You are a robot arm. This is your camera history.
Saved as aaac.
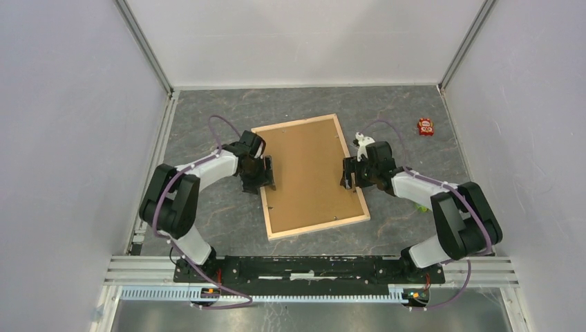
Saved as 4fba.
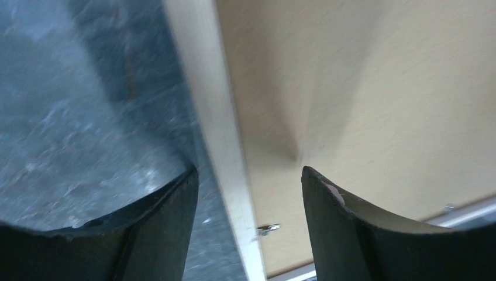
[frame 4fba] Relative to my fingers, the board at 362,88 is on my right.
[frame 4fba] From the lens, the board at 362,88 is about 142 millimetres away.
